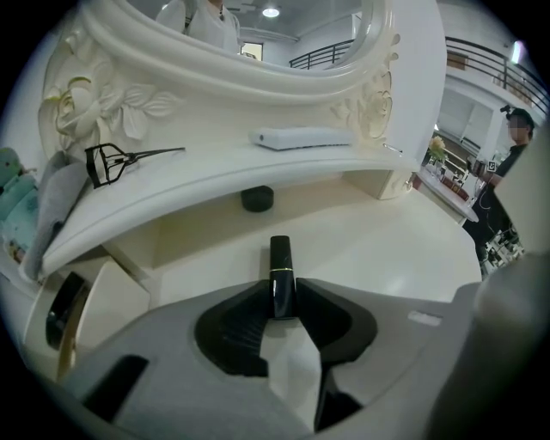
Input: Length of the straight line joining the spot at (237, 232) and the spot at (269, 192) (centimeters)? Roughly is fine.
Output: Roughly 8 cm.
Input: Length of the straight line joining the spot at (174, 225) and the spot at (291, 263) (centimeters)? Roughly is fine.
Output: Roughly 17 cm.
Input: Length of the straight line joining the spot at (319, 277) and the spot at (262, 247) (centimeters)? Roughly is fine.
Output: Roughly 7 cm.
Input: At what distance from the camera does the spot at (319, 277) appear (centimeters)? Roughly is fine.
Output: Roughly 12 cm.
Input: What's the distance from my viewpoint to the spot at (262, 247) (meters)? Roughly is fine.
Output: Roughly 0.14 m.
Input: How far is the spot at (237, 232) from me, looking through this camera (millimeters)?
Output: Roughly 158 mm.
